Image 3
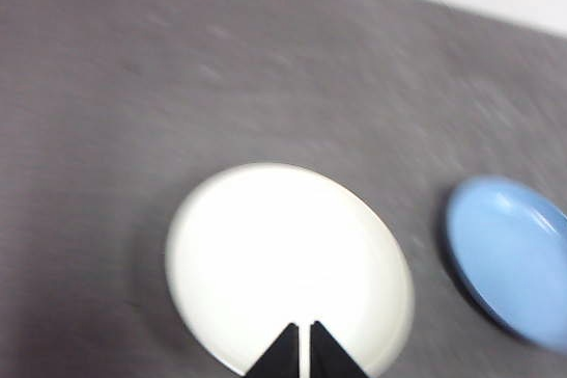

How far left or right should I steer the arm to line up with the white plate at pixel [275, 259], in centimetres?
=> left 2.6 cm
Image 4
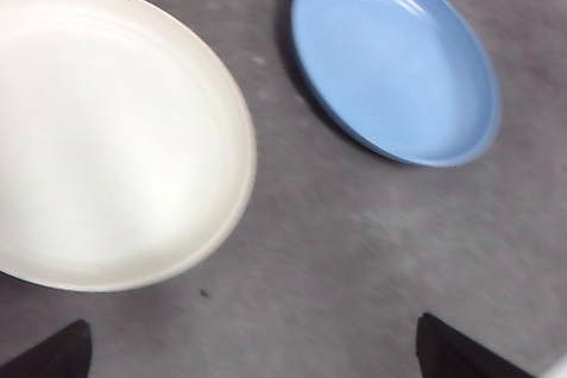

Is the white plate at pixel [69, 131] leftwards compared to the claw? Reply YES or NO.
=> YES
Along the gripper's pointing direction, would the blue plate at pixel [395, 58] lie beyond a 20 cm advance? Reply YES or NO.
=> YES
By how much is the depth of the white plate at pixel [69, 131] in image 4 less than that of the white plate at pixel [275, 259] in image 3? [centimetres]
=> 6.9 cm
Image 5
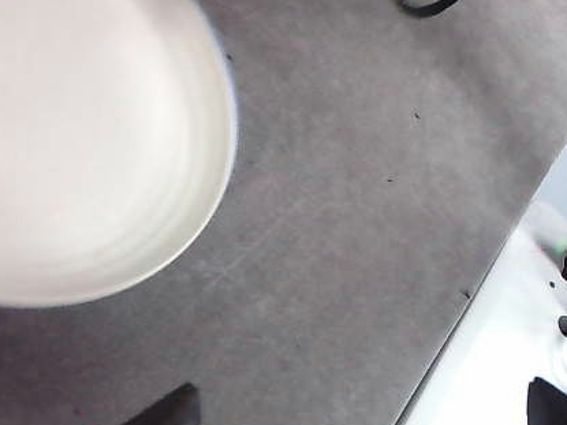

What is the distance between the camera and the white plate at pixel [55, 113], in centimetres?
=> 31.6 cm
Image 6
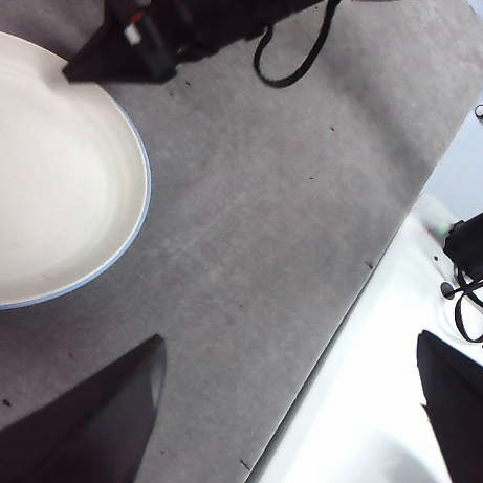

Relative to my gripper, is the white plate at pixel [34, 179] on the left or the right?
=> left
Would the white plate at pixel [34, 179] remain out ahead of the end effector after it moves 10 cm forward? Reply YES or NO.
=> YES
